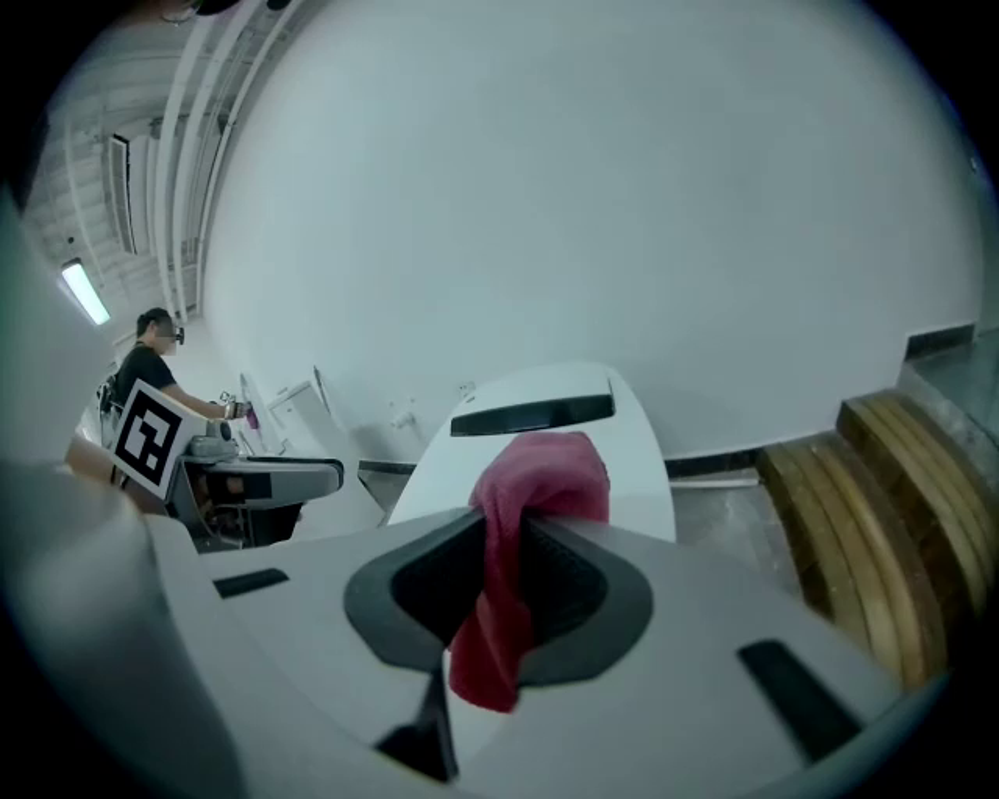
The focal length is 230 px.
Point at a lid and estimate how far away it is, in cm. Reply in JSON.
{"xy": [539, 387], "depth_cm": 44.5}
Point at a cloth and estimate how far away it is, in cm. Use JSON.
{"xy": [515, 548], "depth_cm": 9.4}
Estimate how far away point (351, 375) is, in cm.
100.9
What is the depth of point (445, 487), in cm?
34.3
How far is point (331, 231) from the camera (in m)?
0.676
